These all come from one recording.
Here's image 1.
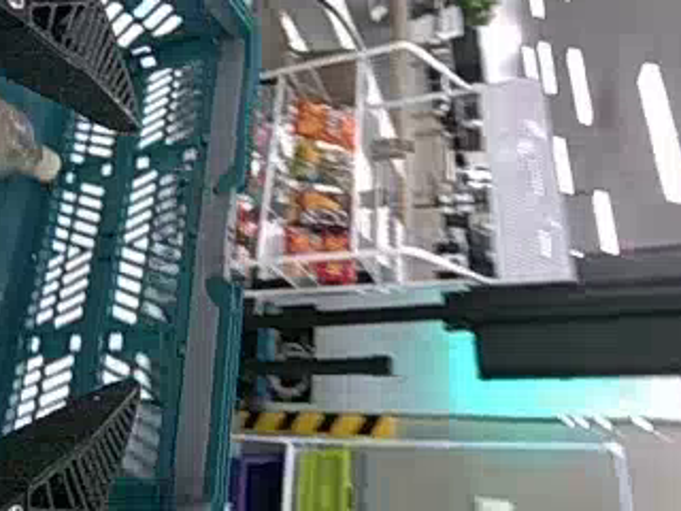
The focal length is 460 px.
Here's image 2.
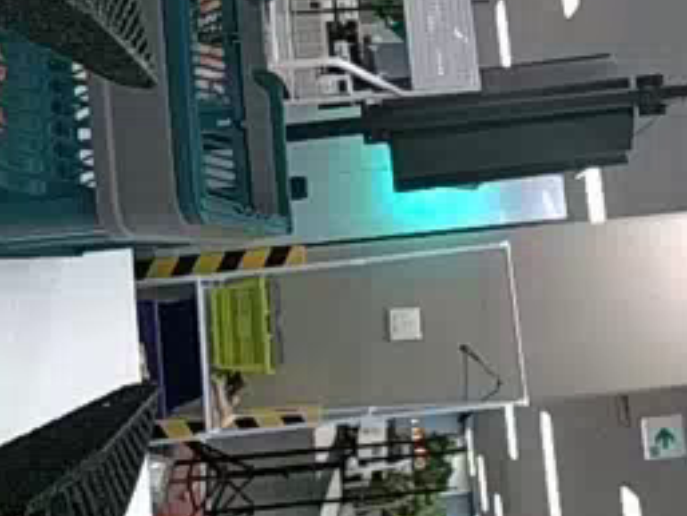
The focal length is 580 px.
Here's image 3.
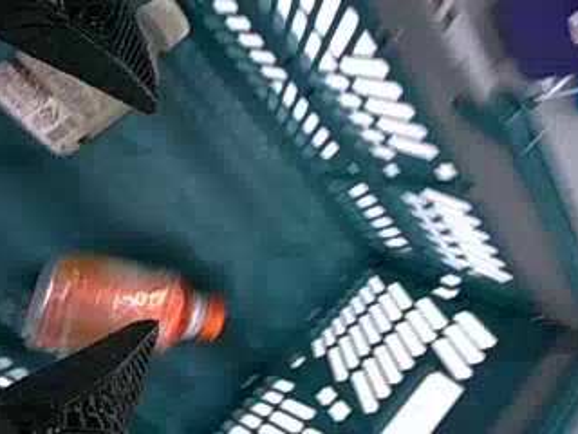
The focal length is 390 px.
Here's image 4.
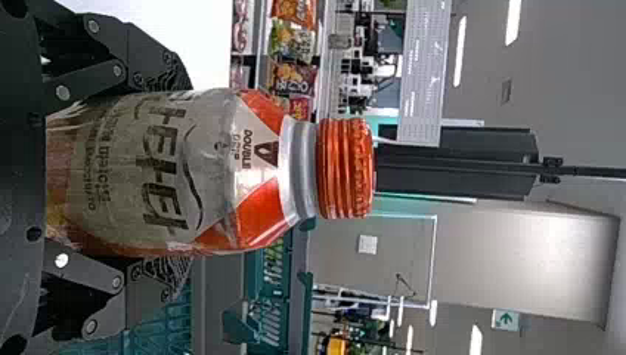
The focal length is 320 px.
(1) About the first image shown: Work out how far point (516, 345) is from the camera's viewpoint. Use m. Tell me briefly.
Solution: Somewhere near 1.27 m.
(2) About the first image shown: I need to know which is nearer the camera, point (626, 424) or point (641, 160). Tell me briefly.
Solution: Point (626, 424) sits closer.
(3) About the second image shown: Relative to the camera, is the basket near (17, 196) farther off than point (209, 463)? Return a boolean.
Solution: false
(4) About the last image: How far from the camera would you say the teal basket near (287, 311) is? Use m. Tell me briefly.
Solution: I'd estimate 0.58 m.
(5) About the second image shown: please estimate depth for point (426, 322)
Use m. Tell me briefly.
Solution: Looks like 2.34 m.
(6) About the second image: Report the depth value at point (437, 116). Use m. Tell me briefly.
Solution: I'd say 1.58 m.
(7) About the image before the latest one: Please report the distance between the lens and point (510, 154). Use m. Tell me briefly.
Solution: Somewhere near 0.17 m.
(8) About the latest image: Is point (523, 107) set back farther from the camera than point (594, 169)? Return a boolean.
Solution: true
